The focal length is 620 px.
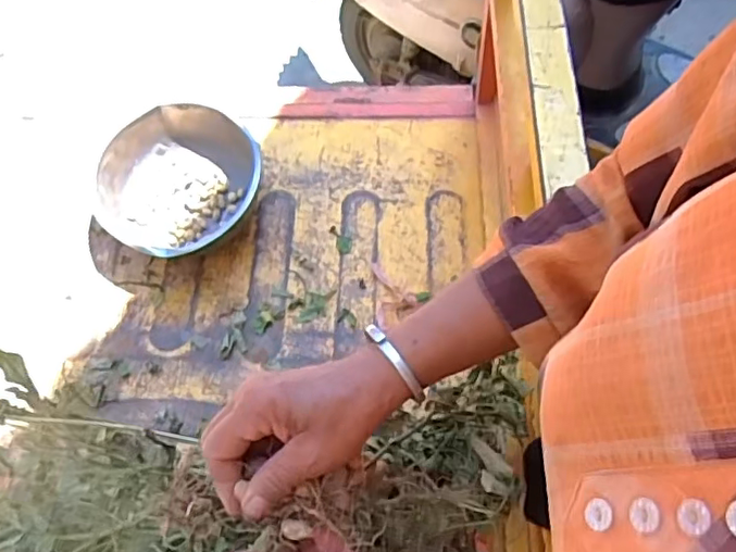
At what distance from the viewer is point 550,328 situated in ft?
1.208

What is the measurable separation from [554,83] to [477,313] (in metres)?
0.248

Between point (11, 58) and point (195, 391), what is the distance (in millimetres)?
1720

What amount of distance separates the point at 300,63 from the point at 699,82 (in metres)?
1.770

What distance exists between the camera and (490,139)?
937 millimetres

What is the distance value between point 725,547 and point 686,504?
0.062ft

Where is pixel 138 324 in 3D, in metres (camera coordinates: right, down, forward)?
(-0.312, 0.066, 0.860)

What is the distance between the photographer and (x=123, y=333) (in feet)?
2.792

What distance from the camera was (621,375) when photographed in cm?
25.2

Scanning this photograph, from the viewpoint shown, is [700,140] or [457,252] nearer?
[700,140]

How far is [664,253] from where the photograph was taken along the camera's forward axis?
10.02 inches

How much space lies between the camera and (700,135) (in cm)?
27.2

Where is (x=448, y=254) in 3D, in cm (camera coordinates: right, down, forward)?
(11.4, -3.0, 87.6)

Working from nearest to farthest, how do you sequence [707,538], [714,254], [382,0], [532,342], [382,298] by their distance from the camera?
[707,538]
[714,254]
[532,342]
[382,298]
[382,0]

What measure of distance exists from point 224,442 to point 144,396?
509 mm

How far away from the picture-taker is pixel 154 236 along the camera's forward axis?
0.905 m

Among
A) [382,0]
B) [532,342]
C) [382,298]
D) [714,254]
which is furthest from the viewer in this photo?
[382,0]

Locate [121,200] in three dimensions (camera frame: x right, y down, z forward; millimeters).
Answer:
(-363, -111, 929)

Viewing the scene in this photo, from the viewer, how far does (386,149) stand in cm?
97.3

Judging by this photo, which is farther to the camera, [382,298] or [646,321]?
[382,298]

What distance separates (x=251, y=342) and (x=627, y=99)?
96.2 cm

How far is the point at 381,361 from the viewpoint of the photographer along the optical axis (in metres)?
0.369
